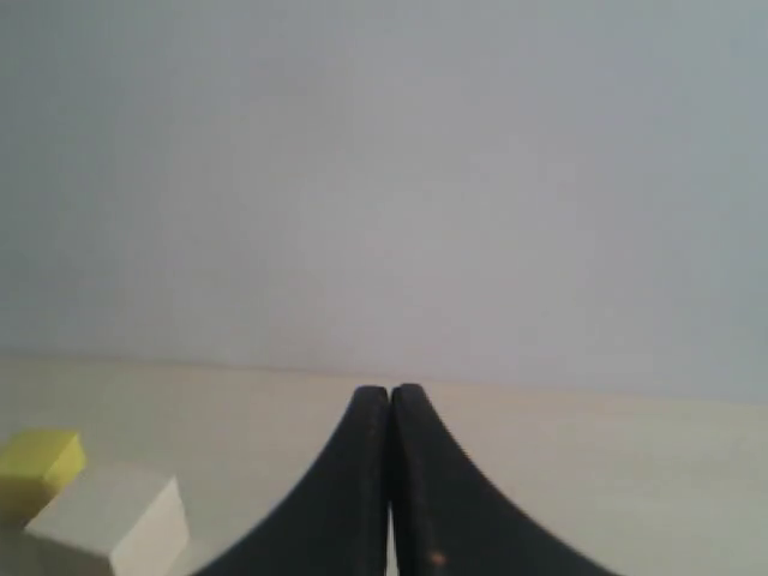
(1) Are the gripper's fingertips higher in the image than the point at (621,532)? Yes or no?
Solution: Yes.
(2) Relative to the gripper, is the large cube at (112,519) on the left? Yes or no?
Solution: yes
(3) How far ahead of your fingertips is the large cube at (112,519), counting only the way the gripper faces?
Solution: 252 millimeters more.
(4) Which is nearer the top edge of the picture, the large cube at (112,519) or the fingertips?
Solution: The fingertips are nearer the top of the picture than the large cube at (112,519).
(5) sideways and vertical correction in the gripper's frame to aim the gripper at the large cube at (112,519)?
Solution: It's 200 millimeters left and 260 millimeters down.
